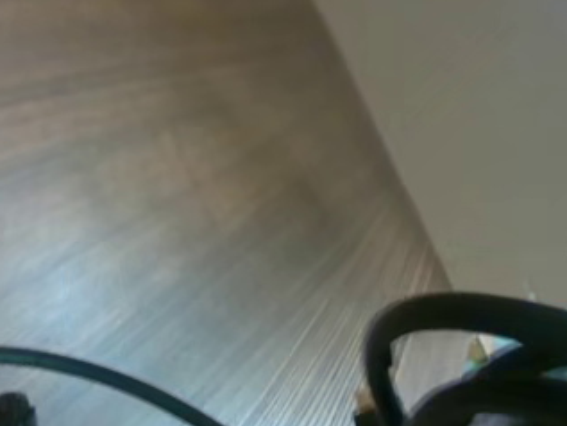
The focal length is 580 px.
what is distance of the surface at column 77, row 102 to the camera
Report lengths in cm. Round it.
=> About 41 cm from the camera.
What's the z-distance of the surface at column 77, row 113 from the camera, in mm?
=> Roughly 402 mm.
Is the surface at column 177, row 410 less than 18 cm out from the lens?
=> no
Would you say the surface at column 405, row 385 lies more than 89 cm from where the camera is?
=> no
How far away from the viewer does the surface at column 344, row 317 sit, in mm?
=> The depth is 610 mm.
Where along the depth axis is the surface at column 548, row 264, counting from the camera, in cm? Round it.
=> The camera is 86 cm from the surface at column 548, row 264.
